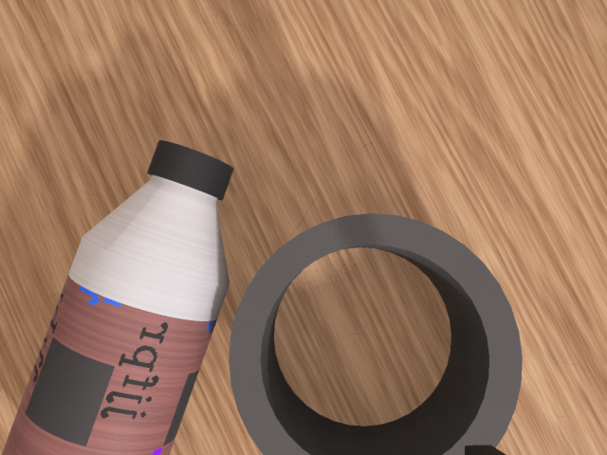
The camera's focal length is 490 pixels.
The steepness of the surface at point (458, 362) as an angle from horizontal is 90 degrees.
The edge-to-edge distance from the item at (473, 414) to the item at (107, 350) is 0.9 cm.
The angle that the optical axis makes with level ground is 86 degrees.
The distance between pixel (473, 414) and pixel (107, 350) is 12.2 cm.
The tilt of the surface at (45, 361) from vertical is 50 degrees.
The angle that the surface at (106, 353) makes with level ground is 6 degrees.
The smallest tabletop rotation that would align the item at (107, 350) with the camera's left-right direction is 71 degrees.
